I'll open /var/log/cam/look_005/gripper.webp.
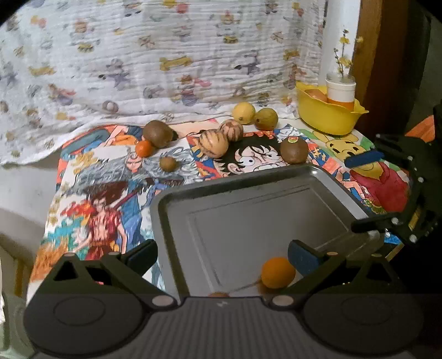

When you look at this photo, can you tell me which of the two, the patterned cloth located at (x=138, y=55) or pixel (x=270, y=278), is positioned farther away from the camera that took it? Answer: Looks like the patterned cloth located at (x=138, y=55).
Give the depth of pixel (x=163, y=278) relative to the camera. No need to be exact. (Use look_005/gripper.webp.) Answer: Maybe 7 inches.
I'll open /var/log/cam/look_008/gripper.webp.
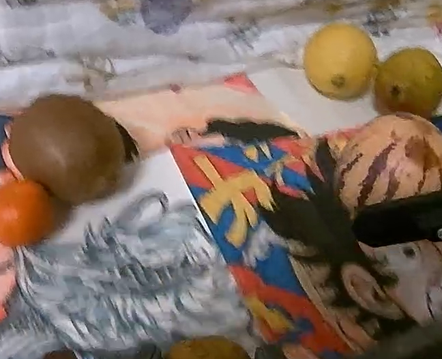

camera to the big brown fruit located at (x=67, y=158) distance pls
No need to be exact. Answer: That's 9 inches.
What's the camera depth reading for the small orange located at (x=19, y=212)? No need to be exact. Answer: Looks like 9 inches.
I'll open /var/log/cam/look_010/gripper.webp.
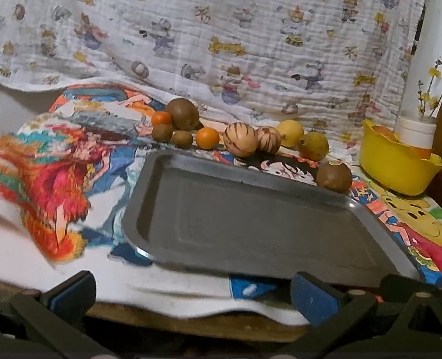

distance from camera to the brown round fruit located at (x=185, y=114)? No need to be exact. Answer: It's about 19 inches away.
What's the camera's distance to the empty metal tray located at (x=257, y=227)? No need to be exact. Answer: Approximately 12 inches.
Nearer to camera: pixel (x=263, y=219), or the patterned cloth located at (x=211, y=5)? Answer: Pixel (x=263, y=219), I think.
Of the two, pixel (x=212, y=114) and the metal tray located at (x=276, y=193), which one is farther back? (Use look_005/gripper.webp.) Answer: The more distant is pixel (x=212, y=114).
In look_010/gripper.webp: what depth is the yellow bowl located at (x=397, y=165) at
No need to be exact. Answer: Estimated at 20 inches.
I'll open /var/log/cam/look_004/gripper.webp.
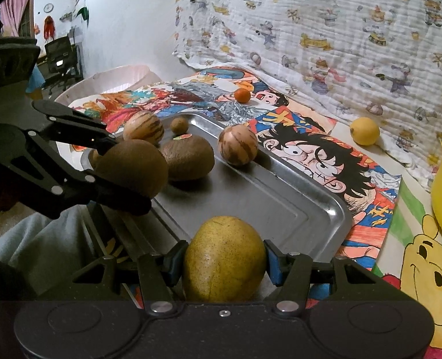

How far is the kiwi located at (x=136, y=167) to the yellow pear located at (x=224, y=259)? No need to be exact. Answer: Somewhere around 4 inches.
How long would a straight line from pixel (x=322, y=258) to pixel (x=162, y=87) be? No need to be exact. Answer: 17 inches
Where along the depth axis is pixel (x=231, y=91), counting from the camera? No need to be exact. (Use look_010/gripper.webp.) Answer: 23 inches from the camera.
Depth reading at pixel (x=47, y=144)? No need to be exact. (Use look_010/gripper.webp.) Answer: Its depth is about 12 inches.
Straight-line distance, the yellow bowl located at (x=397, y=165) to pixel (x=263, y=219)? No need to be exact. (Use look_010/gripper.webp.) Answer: Roughly 14 inches.
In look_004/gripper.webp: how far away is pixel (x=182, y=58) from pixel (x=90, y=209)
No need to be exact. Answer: That's roughly 28 inches.
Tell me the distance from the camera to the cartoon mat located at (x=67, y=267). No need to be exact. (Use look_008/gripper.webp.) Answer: Roughly 9 inches.
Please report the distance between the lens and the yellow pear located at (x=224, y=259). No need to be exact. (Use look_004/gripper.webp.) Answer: 4 inches or so.
